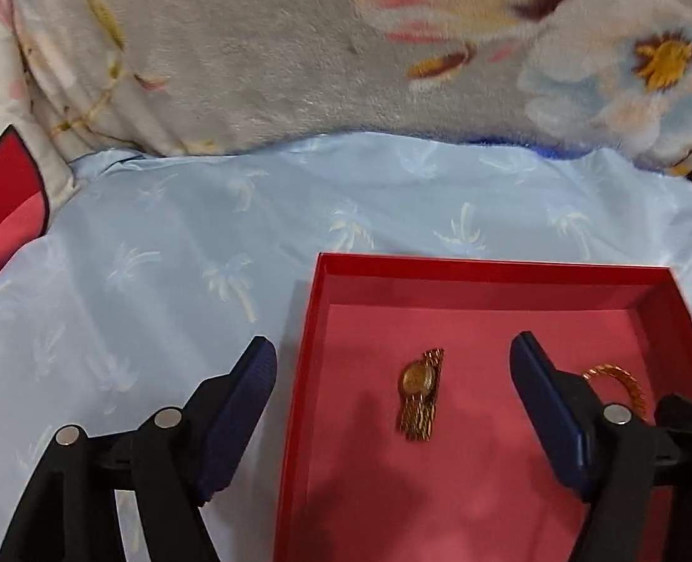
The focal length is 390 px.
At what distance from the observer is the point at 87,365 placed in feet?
0.716

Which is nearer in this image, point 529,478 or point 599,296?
point 529,478

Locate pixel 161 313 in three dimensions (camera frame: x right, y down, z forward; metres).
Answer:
(-0.125, 0.025, 0.242)

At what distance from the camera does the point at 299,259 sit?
10.50 inches

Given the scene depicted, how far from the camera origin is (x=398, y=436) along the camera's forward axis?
7.88 inches

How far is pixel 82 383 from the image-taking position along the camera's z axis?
0.211 m

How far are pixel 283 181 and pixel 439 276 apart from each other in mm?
159

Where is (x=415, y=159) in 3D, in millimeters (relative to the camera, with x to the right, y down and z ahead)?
(59, -104, 315)

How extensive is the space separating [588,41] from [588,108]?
7.1 cm

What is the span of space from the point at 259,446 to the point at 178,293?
0.117 m

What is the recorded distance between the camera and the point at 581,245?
0.809 feet

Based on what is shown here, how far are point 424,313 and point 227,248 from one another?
0.145m

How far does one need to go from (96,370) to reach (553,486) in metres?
0.288

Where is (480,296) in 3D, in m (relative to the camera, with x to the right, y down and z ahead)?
(0.084, 0.011, 0.233)

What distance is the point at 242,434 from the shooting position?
9.1 centimetres

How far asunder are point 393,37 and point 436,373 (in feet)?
0.776

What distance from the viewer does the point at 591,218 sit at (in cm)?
26.0

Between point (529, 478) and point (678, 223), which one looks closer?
point (529, 478)

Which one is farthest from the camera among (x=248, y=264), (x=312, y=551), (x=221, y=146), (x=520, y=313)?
(x=221, y=146)

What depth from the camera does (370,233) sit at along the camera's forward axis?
0.889 ft

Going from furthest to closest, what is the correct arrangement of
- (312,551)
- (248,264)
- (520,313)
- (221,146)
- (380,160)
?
(221,146), (380,160), (248,264), (520,313), (312,551)

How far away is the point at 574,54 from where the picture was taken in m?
0.224

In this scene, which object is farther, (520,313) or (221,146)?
(221,146)
